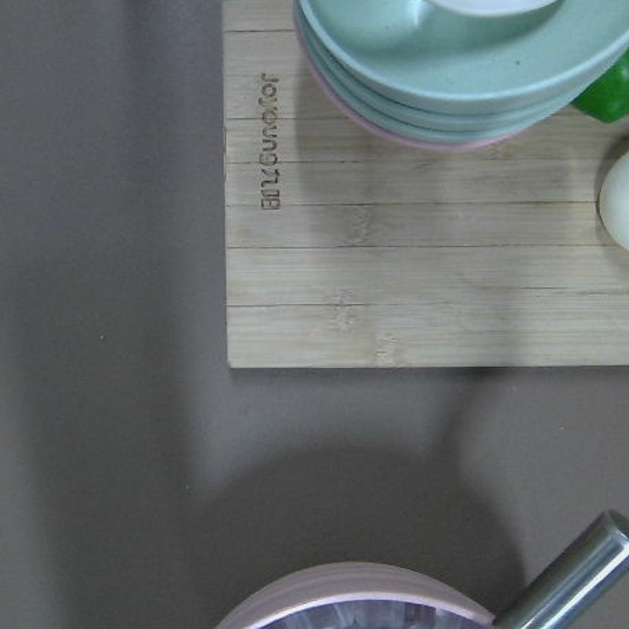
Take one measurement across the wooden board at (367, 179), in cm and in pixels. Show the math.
True size ≈ 19.7 cm
Opposite edges: (224, 180), (602, 178)
Size in the image = sqrt((602 - 224)^2 + (180 - 178)^2) = 378 px
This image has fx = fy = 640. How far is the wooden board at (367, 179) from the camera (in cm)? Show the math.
Depth = focal length * true size / size in the image = 640 * 19.7 / 378 = 33.4 cm
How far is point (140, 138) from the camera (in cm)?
35.0
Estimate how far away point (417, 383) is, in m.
0.35
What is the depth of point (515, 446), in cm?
35.2
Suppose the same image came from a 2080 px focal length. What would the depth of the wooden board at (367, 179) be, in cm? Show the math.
Depth = focal length * true size / size in the image = 2080 * 19.7 / 378 = 108.4 cm
